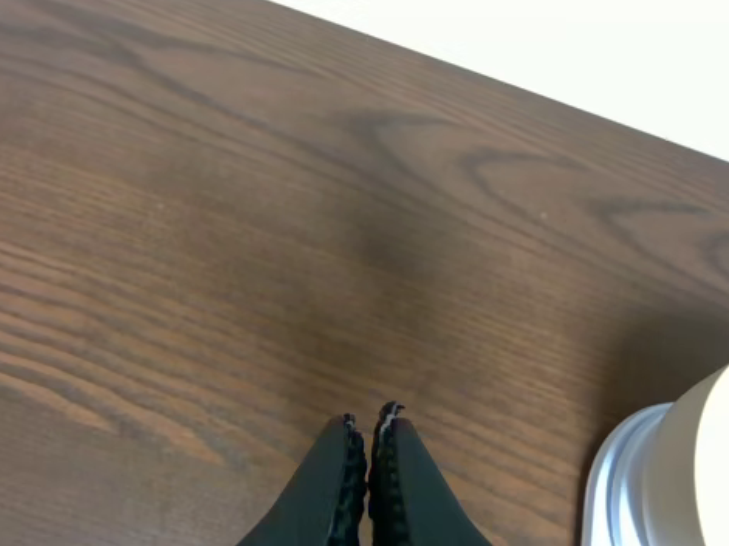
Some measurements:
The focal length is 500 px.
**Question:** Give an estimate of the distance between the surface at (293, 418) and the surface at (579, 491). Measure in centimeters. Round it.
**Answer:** 17 cm.

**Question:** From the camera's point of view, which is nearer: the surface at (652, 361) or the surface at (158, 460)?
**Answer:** The surface at (158, 460).

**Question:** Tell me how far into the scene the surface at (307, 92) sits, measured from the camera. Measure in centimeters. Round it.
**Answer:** 39 cm.

